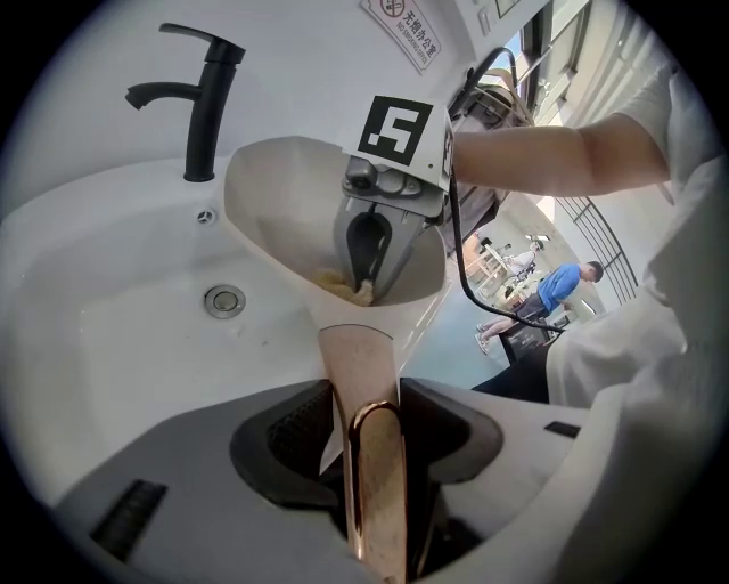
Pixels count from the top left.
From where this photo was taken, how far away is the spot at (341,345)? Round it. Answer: Approx. 10 cm
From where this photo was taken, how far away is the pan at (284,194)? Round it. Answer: Approx. 24 cm
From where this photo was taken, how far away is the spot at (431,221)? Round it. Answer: Approx. 15 cm
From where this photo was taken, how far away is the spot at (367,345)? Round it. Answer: Approx. 10 cm
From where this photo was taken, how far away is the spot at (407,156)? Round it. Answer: Approx. 11 cm
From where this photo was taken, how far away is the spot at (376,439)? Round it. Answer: Approx. 8 cm
